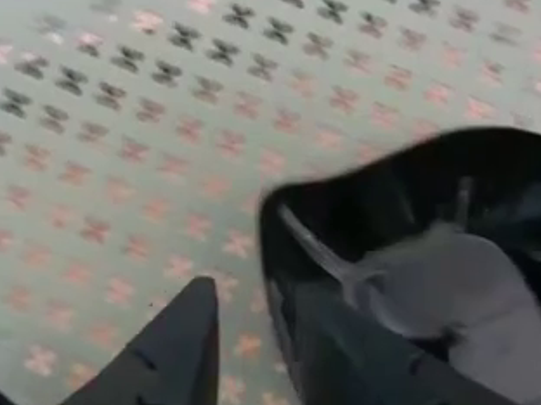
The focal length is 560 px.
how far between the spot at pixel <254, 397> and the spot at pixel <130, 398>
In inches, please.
3.1 inches
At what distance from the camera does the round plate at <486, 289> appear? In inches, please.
5.5 inches
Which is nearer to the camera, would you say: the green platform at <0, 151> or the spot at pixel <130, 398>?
the spot at pixel <130, 398>
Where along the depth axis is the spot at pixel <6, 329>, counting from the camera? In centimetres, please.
13.1 centimetres
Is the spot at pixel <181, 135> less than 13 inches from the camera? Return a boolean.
true
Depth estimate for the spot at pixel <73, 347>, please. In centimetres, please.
13.3 centimetres
